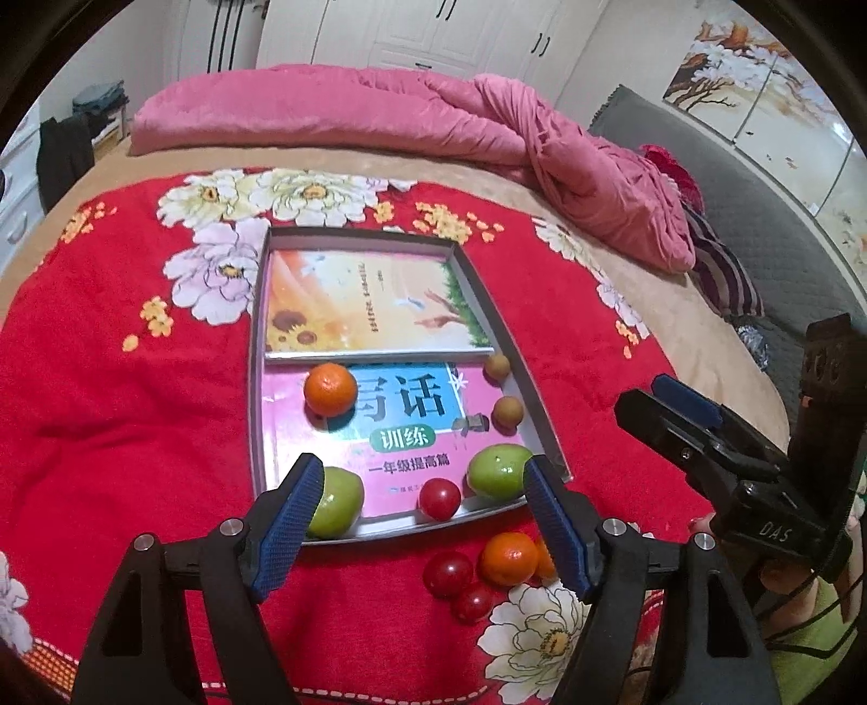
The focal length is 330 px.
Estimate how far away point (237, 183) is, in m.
0.351
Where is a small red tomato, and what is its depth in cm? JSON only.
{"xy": [447, 574], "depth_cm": 18.7}
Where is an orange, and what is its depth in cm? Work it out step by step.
Pixel: (329, 385)
Edge pixels: (303, 390), (357, 390)
Size in pixels = 357 - 303 = 54 px
Physical size ≈ 3.8 cm
Depth = focal length · physical size / size in pixels = 330 · 3.8 / 54 = 23.2 cm
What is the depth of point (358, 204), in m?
0.405
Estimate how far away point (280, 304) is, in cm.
27.2
